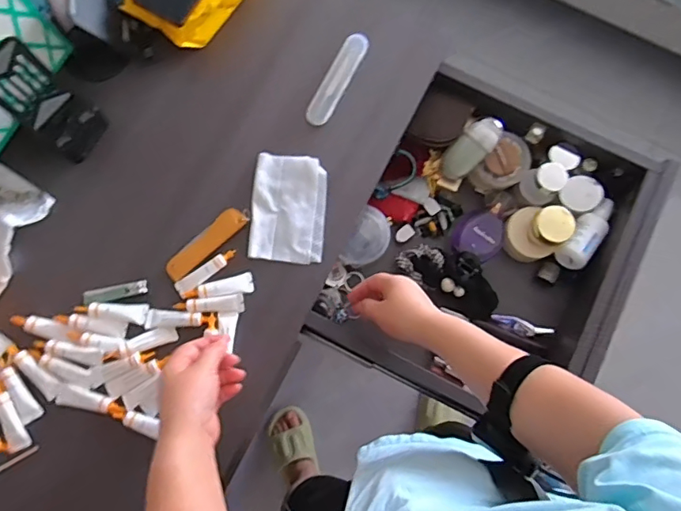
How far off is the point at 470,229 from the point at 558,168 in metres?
0.145

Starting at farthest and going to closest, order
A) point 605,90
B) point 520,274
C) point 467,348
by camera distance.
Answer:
point 605,90, point 520,274, point 467,348

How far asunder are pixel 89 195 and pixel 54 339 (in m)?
0.184

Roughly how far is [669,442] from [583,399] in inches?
2.87

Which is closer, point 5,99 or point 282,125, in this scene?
point 5,99

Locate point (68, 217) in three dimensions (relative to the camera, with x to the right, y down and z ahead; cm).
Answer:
(-34.2, -4.7, 64.7)

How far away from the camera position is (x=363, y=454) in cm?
59.5

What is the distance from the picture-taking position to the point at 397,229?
764 millimetres

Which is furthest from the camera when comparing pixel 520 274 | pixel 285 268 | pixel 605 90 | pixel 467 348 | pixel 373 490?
pixel 605 90

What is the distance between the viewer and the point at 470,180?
0.785m

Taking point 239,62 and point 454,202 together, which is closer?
point 239,62

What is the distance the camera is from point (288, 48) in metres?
0.705

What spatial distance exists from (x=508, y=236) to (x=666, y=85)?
46.56 inches

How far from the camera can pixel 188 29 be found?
65.3 centimetres

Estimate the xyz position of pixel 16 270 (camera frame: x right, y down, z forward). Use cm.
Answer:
(-39.5, 1.8, 62.8)

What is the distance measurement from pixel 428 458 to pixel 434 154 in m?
0.425

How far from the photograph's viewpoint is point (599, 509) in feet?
1.015

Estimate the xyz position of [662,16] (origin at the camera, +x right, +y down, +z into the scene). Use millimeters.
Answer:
(849, -631, 1339)

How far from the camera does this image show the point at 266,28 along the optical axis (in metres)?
0.711

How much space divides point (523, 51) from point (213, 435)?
5.390 feet

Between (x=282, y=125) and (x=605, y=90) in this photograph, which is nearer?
(x=282, y=125)

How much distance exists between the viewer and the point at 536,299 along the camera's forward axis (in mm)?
758

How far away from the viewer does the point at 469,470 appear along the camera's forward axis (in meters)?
0.475
